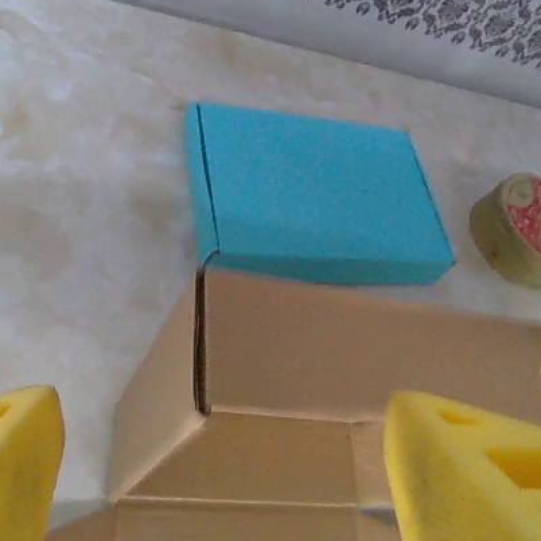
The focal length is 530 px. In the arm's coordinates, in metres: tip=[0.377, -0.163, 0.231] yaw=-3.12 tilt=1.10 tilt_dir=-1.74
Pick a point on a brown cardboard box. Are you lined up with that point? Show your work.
Brown cardboard box: at (285, 432)
Where the gripper would land if lowered straight down: (64, 523)
Error right in the picture ≈ 0.122 m
Error up in the picture ≈ 0.053 m
Picture right, in the arm's axes = (cos(yaw), sin(yaw)) = (cos(-3.12), sin(-3.12)) = (-1.000, -0.022)
Picture up, in the arm's axes = (-sin(yaw), cos(yaw)) = (0.022, -1.000)
Move = error right × picture right + error up × picture up = 0.122 × (-1.000, -0.022) + 0.053 × (0.022, -1.000) = (-0.121, -0.056) m
Goal = tip + move = (0.377, -0.163) + (-0.121, -0.056) = (0.256, -0.219) m
Length of the move = √((-0.121)² + (-0.056)²) = 0.133 m
Lined up (within 0.02 m)? 0.133 ≥ 0.02, so no
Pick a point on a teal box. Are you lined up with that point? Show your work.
Teal box: at (306, 198)
Where the gripper would land if lowered straight down: (64, 523)
Error right in the picture ≈ 0.131 m
Error up in the picture ≈ 0.209 m
Picture right, in the arm's axes = (cos(yaw), sin(yaw)) = (cos(-3.12), sin(-3.12)) = (-1.000, -0.022)
Picture up, in the arm's axes = (-sin(yaw), cos(yaw)) = (0.022, -1.000)
Move = error right × picture right + error up × picture up = 0.131 × (-1.000, -0.022) + 0.209 × (0.022, -1.000) = (-0.126, -0.212) m
Goal = tip + move = (0.377, -0.163) + (-0.126, -0.212) = (0.251, -0.375) m
Length of the move = √((-0.126)² + (-0.212)²) = 0.247 m
Lined up (within 0.02 m)? 0.247 ≥ 0.02, so no
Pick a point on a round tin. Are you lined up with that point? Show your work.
Round tin: at (530, 232)
Where the gripper would land if lowered straight down: (64, 523)
Error right in the picture ≈ 0.336 m
Error up in the picture ≈ 0.222 m
Picture right, in the arm's axes = (cos(yaw), sin(yaw)) = (cos(-3.12), sin(-3.12)) = (-1.000, -0.022)
Picture up, in the arm's axes = (-sin(yaw), cos(yaw)) = (0.022, -1.000)
Move = error right × picture right + error up × picture up = 0.336 × (-1.000, -0.022) + 0.222 × (0.022, -1.000) = (-0.331, -0.229) m
Goal = tip + move = (0.377, -0.163) + (-0.331, -0.229) = (0.046, -0.392) m
Length of the move = √((-0.331)² + (-0.229)²) = 0.402 m
Lined up (within 0.02 m)? 0.402 ≥ 0.02, so no
